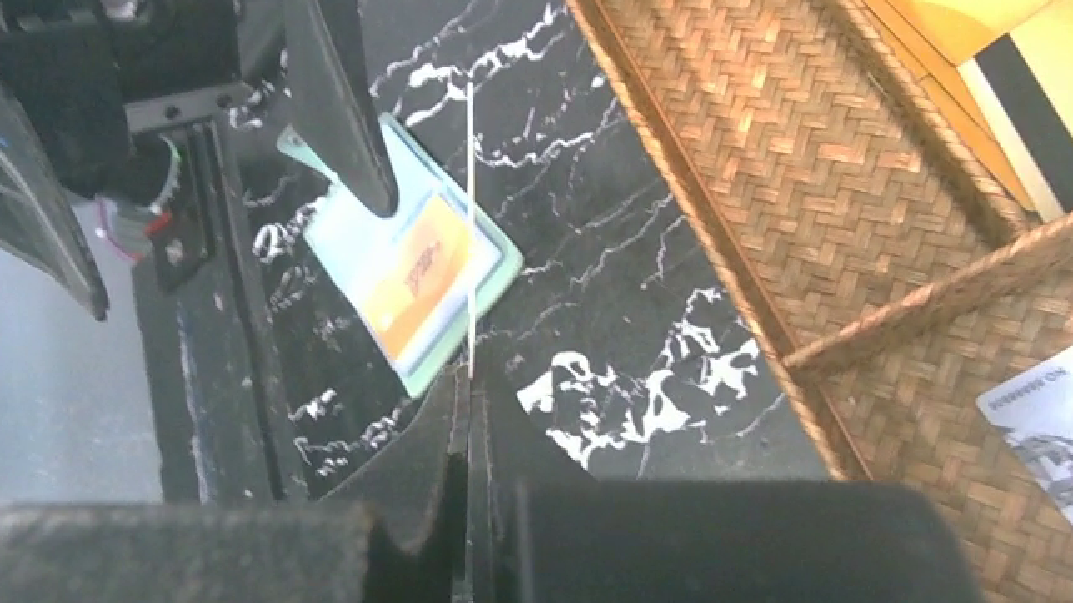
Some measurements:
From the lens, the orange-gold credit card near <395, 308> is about 16.5 in away.
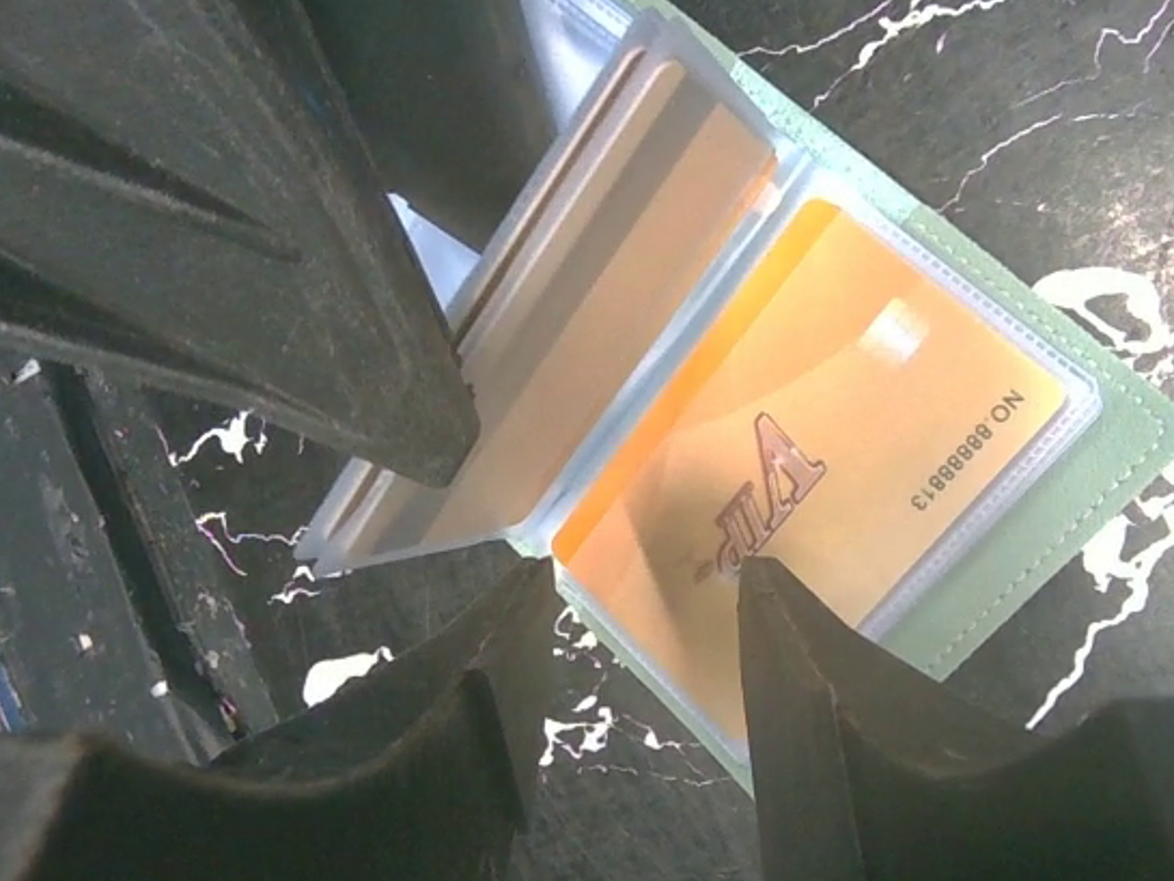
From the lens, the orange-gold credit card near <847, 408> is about 6.3 in away.
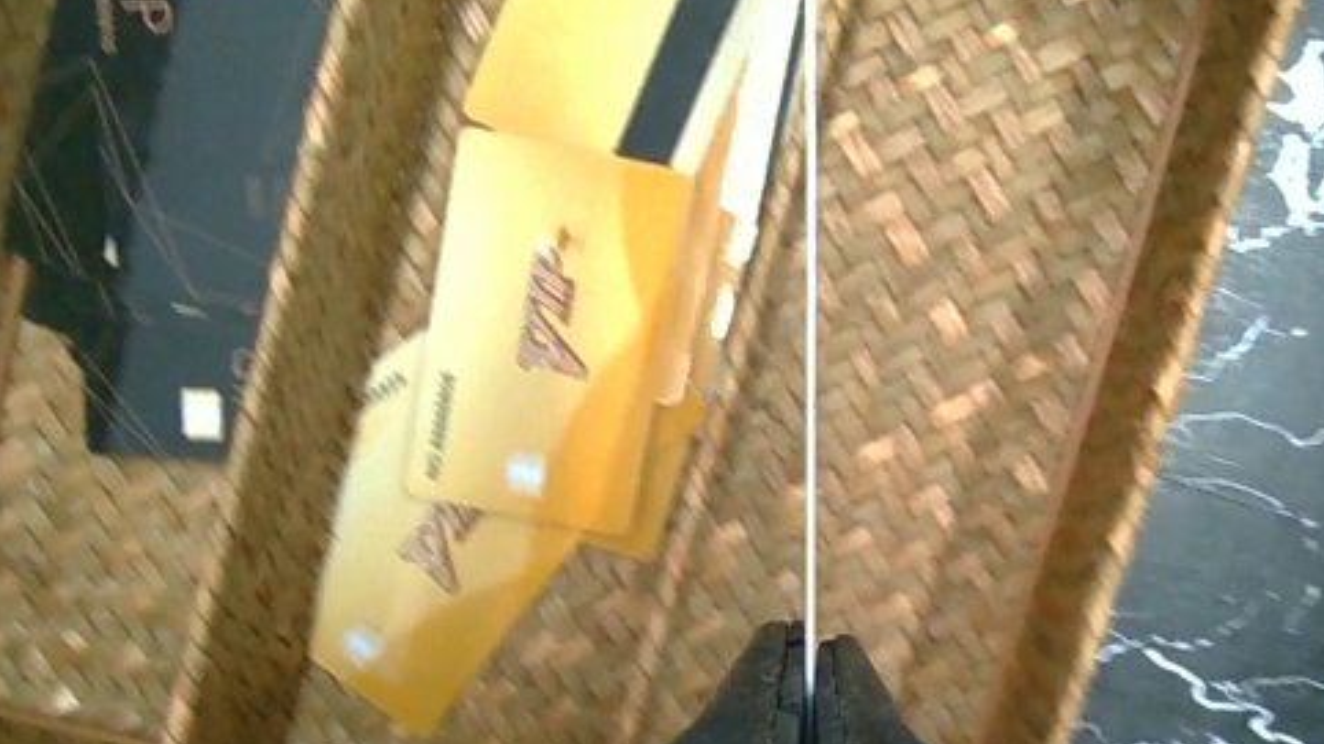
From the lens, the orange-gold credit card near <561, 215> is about 10.6 in away.
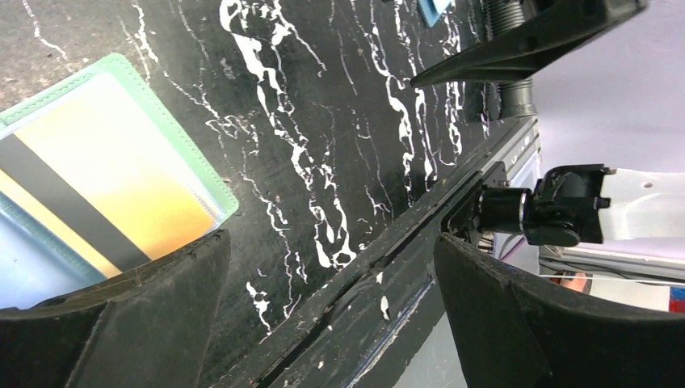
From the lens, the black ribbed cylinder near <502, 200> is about 17.6 in away.
